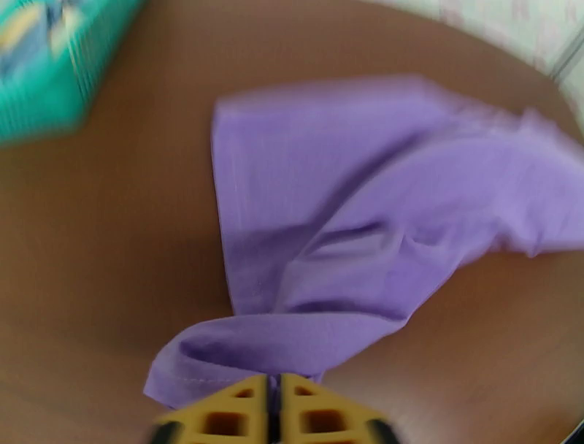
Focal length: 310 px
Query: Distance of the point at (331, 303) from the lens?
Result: About 19.9 centimeters from the camera.
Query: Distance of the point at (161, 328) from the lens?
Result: About 19.6 centimeters from the camera.
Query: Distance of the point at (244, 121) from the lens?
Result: About 24.8 centimeters from the camera.
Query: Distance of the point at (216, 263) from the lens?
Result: About 21.6 centimeters from the camera.
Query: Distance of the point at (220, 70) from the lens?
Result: About 27.7 centimeters from the camera.
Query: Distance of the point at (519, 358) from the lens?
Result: About 20.6 centimeters from the camera.
